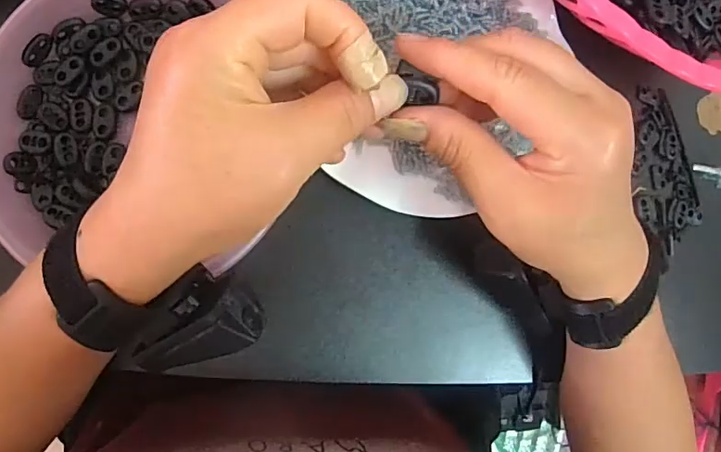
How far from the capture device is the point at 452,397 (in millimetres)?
466

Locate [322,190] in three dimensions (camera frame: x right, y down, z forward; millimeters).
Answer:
(-21, -20, 322)

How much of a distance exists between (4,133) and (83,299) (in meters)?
0.144

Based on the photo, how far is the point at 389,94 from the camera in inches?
8.47

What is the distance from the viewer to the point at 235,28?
0.175m

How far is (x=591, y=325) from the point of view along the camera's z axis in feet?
0.841

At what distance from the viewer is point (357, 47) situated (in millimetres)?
192

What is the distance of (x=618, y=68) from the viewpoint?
0.355 meters

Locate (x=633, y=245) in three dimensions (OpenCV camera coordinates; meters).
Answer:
(0.121, 0.007, 0.230)

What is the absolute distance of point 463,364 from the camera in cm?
34.0

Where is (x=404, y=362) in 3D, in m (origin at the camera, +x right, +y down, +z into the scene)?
(0.028, 0.081, 0.335)

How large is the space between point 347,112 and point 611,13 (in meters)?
0.155

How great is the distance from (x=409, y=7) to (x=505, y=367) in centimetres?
22.4

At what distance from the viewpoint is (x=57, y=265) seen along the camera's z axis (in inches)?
7.83

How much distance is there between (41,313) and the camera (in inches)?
8.02

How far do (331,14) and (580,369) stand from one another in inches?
9.48
